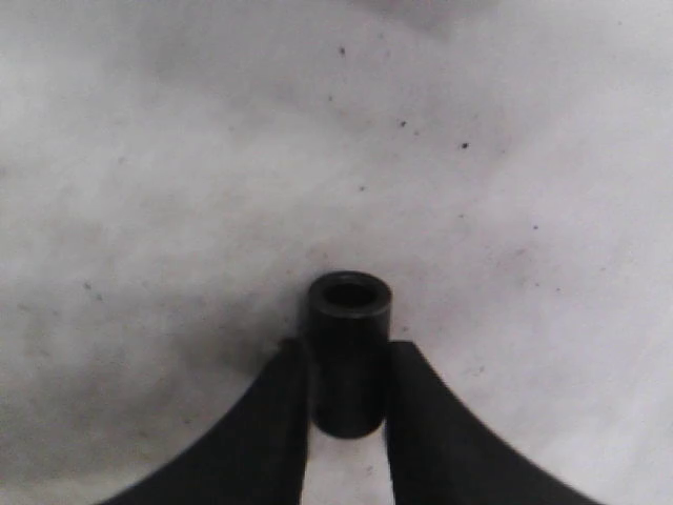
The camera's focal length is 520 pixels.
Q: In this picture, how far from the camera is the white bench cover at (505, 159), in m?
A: 0.134
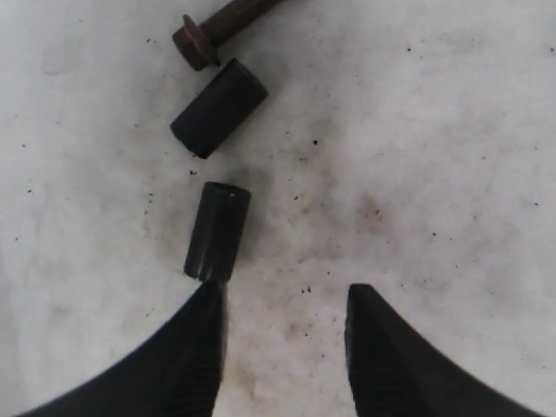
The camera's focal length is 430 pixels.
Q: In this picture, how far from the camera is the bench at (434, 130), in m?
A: 0.152
